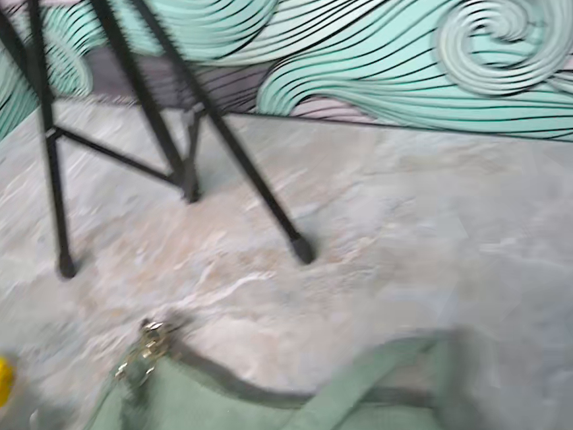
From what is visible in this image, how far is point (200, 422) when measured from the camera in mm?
335

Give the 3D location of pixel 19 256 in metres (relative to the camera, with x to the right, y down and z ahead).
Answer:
(-0.309, 0.043, 0.487)

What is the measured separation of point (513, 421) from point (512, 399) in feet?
0.04

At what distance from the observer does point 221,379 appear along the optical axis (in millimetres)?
351

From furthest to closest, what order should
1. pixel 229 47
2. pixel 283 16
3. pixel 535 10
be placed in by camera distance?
1. pixel 229 47
2. pixel 283 16
3. pixel 535 10

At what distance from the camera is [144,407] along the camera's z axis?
349 millimetres

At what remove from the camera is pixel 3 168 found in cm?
62.7

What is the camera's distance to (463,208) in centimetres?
39.6

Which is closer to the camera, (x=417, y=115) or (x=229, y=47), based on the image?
(x=417, y=115)

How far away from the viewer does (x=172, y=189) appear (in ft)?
1.56

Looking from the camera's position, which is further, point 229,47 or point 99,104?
point 99,104

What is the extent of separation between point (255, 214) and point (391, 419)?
0.649 ft

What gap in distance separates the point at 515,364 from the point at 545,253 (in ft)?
0.28

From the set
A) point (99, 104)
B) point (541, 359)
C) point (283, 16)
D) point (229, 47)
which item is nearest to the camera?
point (541, 359)

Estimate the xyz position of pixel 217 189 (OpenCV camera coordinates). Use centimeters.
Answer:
(-7.3, -2.7, 46.1)

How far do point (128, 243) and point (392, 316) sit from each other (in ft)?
0.86

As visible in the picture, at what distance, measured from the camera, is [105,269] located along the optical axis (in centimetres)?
43.6

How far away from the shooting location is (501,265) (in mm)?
363

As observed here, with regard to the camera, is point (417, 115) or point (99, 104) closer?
point (417, 115)

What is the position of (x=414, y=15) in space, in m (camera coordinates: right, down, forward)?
(0.129, -0.192, 0.454)

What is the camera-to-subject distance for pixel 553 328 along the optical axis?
0.33 m

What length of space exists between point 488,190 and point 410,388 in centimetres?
17.3

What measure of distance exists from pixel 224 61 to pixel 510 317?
426 millimetres
